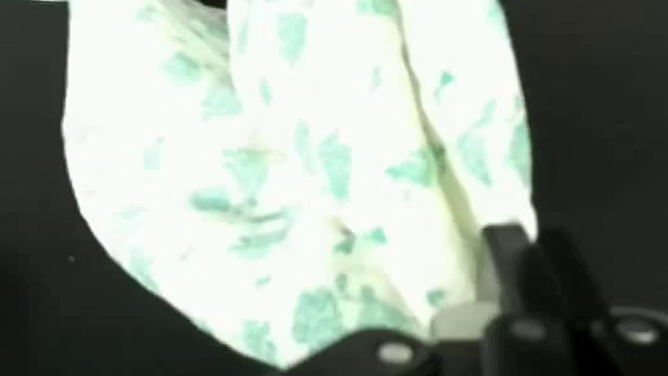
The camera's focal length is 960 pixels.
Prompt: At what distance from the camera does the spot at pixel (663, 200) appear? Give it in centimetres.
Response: 44.0 cm.

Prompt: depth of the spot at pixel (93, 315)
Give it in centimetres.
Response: 47.3 cm.

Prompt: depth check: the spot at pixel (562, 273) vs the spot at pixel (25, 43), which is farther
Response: The spot at pixel (25, 43).

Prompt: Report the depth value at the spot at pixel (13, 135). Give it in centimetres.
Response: 42.3 cm.

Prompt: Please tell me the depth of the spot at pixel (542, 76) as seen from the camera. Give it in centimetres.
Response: 40.8 cm.

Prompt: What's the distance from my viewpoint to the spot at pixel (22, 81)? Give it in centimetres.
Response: 41.0 cm.

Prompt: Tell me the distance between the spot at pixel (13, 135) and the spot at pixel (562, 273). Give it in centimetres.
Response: 32.8 cm.

